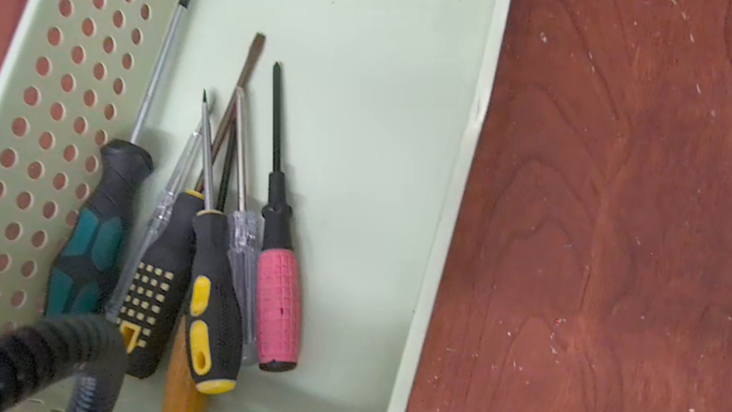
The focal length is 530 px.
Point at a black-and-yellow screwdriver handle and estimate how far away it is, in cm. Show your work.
Location: (215, 325)
Edge pixels: (214, 211), (214, 394)
Size in pixels = 394 - 211 = 183 px
Real size ≈ 8.5 cm
Depth = focal length × real size / size in pixels = 530 × 8.5 / 183 = 24.6 cm
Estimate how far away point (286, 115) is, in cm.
29.4
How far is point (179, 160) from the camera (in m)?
0.30
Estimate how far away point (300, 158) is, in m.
0.29
